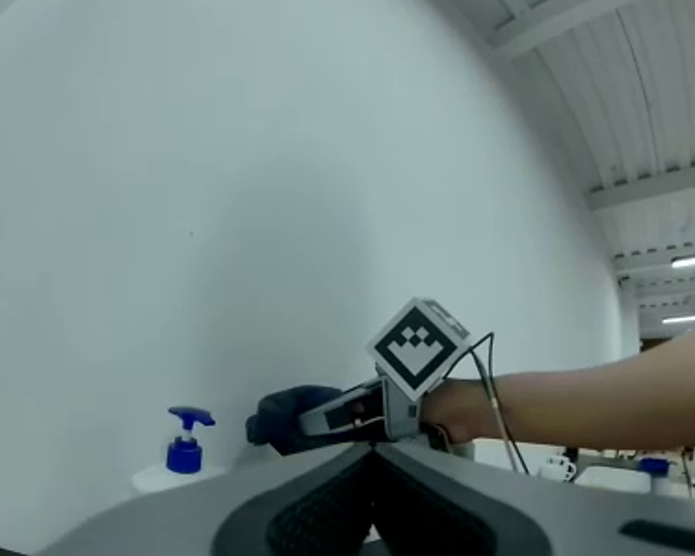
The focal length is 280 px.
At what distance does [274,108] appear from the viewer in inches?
14.90

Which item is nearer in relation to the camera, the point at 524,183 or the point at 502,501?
the point at 502,501

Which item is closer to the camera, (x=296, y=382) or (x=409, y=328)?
(x=409, y=328)

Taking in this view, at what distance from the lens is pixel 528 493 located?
0.173 ft

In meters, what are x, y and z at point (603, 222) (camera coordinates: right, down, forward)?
(2.647, -0.645, 2.255)

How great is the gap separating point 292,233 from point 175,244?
0.468ft

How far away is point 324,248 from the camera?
1.268 ft

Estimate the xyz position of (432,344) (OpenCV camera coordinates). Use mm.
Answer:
(68, 54, 215)

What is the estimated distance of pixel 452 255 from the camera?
0.56 metres

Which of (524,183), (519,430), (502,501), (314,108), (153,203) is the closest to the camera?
(502,501)

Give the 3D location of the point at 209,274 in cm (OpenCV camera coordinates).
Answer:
(-15.5, -0.6, 29.8)

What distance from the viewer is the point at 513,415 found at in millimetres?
199

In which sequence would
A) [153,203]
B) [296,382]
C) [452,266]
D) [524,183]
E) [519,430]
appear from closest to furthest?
[519,430], [153,203], [296,382], [452,266], [524,183]

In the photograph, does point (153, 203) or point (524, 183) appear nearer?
point (153, 203)

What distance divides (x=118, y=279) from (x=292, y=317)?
19.9 centimetres

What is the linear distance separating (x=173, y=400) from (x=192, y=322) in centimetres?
8.5

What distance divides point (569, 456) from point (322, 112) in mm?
1360

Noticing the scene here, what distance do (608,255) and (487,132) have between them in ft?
10.12

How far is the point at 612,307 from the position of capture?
2257mm

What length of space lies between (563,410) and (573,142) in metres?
2.45

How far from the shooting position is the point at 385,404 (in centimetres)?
21.9

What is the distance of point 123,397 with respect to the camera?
225 millimetres

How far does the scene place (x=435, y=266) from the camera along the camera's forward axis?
1.697 feet
